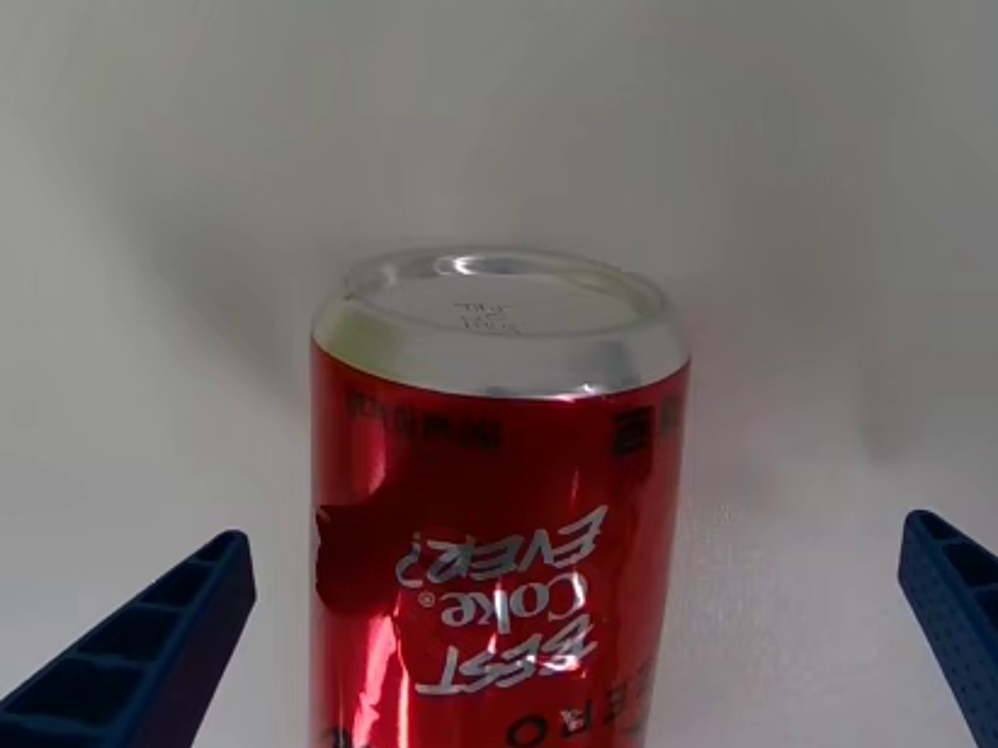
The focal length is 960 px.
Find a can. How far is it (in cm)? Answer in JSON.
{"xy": [496, 491], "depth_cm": 11.2}
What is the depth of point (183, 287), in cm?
17.1
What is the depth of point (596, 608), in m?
0.121
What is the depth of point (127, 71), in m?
0.163
